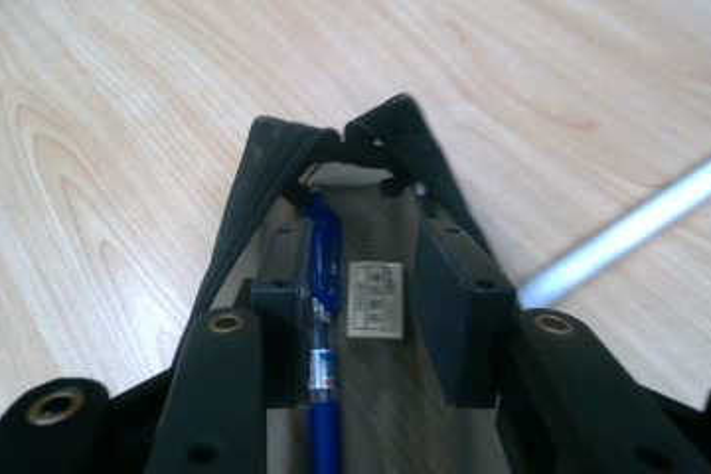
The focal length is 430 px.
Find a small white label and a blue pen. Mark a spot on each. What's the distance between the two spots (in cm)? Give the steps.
Small white label: pixel (376, 301), depth ≈ 18.5 cm
Blue pen: pixel (326, 257), depth ≈ 19.7 cm
Offset in the image plane ≈ 2.8 cm
Depth offset = 19.7 - 18.5 = 1.2 cm
Total distance = √(offset in the image plane² + depth offset²) = √(2.8² + 1.2²) = 3.0 cm
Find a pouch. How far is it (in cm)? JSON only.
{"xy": [249, 186], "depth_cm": 14.1}
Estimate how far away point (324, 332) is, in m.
0.185
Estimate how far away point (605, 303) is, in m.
0.180
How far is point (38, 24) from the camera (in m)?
0.285
